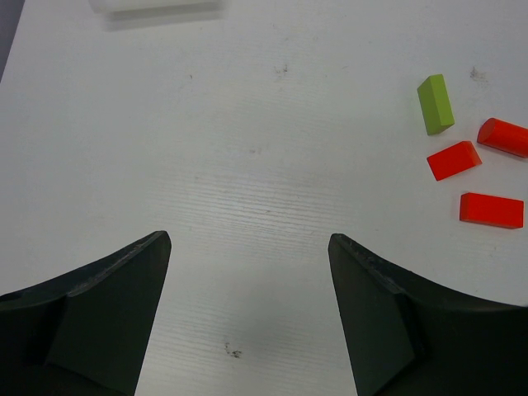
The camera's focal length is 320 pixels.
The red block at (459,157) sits 29 cm from the camera.
